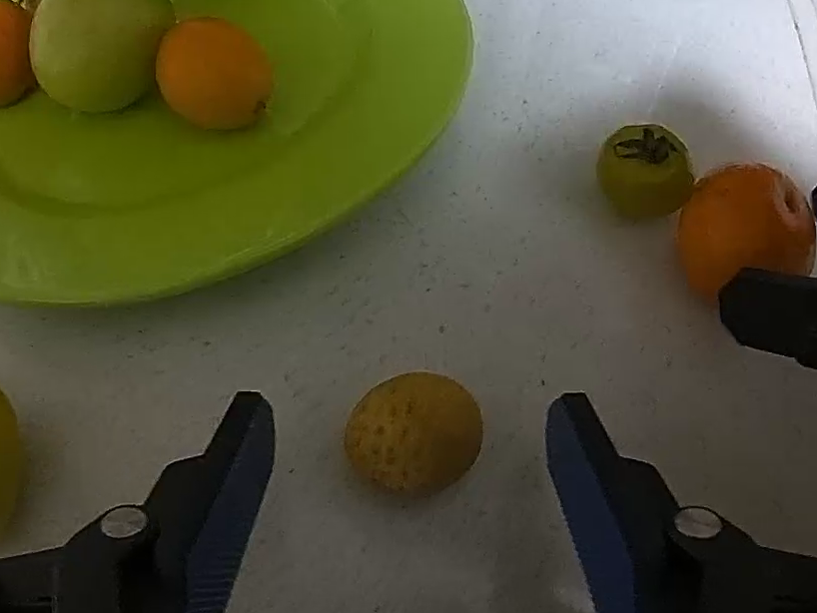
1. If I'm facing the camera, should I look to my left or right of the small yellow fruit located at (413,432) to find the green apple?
right
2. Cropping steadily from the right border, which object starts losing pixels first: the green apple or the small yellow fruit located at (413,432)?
the small yellow fruit
